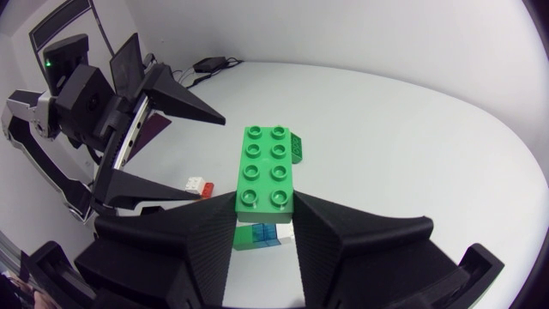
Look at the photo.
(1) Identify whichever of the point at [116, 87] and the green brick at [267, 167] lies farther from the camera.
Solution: the point at [116, 87]
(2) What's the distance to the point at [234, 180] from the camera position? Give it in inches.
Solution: 16.0 inches
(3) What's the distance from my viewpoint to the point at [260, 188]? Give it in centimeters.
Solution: 10.4 centimeters
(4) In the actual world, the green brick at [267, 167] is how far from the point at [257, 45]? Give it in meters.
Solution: 0.928 meters
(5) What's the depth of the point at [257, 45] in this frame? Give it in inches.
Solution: 35.0 inches
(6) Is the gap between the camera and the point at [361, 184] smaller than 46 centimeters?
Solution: yes
